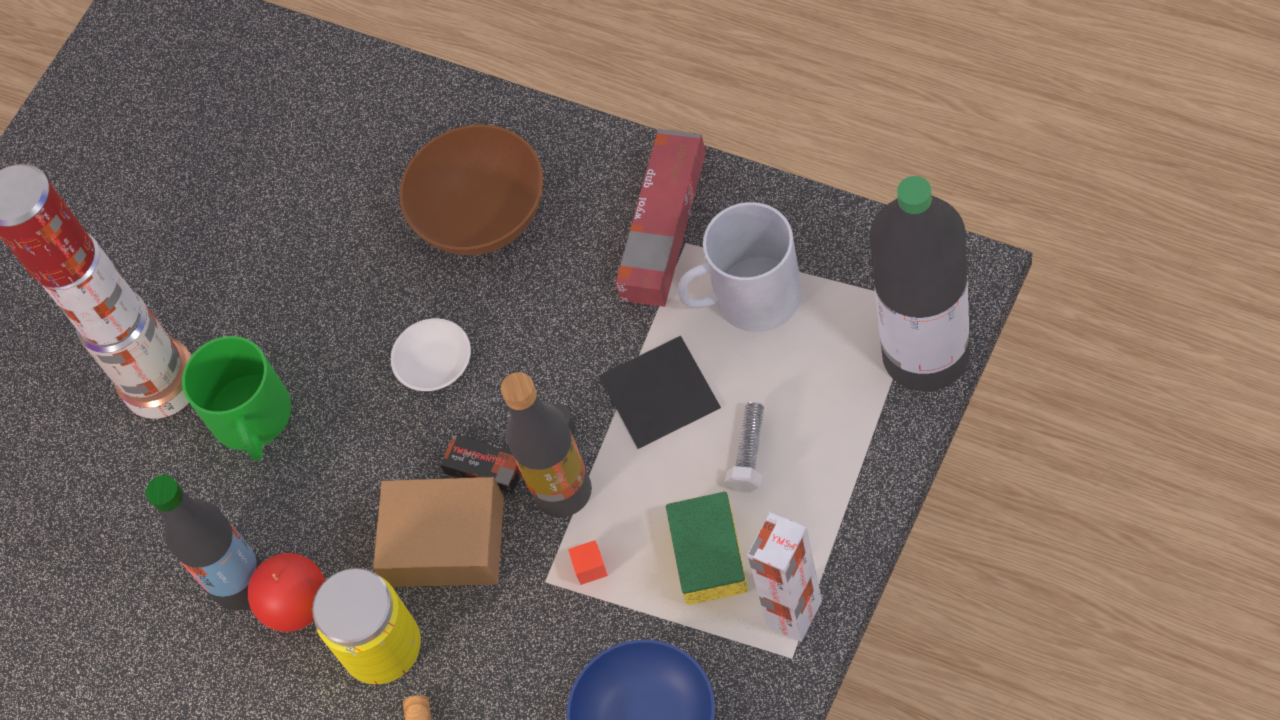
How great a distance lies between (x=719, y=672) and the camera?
206.4cm

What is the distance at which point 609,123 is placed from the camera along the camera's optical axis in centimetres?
237.4

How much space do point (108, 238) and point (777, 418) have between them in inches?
30.94

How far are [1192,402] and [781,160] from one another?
0.696 metres

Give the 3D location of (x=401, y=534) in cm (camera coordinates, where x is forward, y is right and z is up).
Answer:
(212.5, -23.4, -17.1)

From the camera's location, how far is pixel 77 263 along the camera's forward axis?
2.038 metres

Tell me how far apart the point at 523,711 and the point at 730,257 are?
517 millimetres

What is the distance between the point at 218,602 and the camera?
2.161 m

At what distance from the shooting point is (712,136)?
3225mm

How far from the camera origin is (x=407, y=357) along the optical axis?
89.29 inches

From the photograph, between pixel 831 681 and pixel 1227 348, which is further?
pixel 1227 348

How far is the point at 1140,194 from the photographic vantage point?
3072 millimetres

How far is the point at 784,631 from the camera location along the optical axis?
2062 millimetres

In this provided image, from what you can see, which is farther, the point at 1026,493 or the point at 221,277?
the point at 1026,493

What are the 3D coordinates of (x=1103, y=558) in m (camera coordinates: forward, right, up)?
(2.831, 0.605, -0.259)

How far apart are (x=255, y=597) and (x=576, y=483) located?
13.01 inches

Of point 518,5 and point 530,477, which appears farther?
point 518,5

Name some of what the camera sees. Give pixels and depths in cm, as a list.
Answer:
- box (439, 532): 212.0 cm
- cube (587, 562): 210.5 cm
